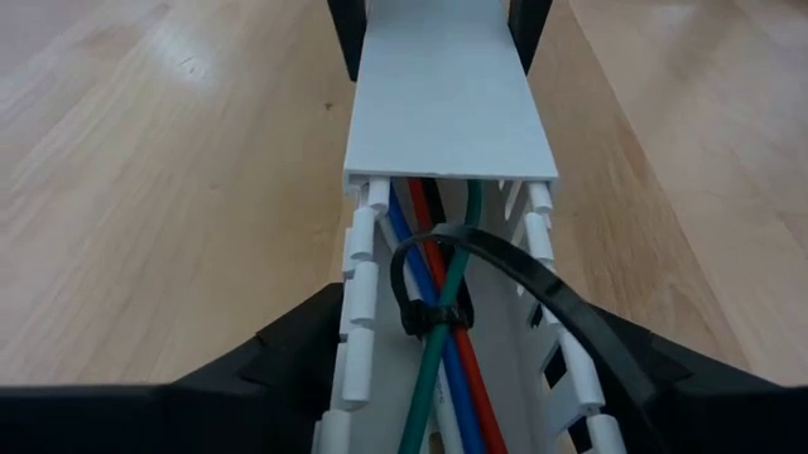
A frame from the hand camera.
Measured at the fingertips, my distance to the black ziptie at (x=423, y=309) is 8 millimetres.
